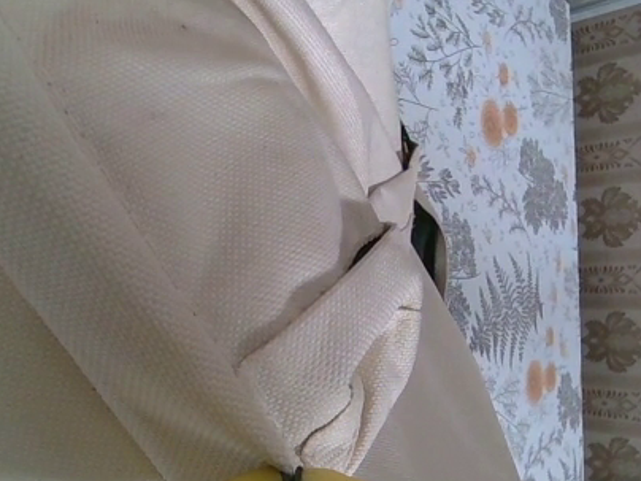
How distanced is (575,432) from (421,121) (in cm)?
40.8

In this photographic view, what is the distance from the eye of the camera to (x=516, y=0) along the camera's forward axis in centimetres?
58.6

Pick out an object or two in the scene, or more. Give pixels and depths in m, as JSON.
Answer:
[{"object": "student bag", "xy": [56, 243], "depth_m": 0.089}]

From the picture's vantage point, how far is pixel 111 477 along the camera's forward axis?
10.0 centimetres

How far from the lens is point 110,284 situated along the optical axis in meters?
0.091

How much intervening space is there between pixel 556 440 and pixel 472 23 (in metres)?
0.400

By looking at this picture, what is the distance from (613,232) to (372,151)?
52.4cm

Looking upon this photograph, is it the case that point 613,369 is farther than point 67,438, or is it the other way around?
point 613,369

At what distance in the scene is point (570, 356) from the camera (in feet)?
2.140

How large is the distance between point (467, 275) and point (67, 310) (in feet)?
1.374

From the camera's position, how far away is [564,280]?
650 millimetres

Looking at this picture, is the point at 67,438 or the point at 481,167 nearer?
the point at 67,438

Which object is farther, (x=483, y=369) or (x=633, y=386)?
(x=633, y=386)

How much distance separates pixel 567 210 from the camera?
669 millimetres

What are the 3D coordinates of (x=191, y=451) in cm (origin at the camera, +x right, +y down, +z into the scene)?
(-2.0, 3.2, 9.2)

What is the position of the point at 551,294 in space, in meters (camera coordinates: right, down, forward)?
(0.226, 0.054, 0.620)

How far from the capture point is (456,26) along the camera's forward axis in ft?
1.602

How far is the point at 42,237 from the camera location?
8.9cm
